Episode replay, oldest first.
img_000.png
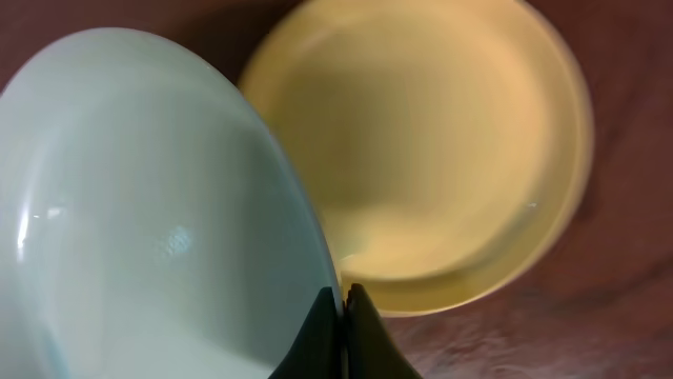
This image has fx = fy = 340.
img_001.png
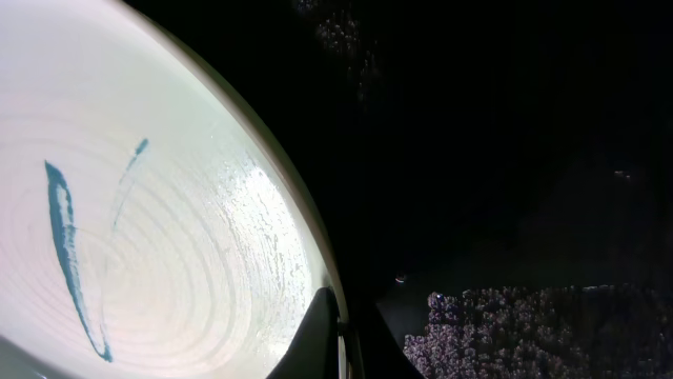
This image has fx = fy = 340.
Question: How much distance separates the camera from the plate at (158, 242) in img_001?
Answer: Approx. 126 mm

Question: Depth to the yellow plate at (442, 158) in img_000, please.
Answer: Approx. 185 mm

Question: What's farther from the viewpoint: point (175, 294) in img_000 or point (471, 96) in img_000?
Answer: Point (471, 96) in img_000

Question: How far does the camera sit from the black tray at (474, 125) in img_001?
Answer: Approx. 75 mm

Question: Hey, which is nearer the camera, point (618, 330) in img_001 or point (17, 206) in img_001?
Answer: Point (618, 330) in img_001

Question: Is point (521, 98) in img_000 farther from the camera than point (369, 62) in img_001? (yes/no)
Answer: Yes

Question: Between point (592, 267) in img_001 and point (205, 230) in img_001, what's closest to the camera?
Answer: Point (592, 267) in img_001

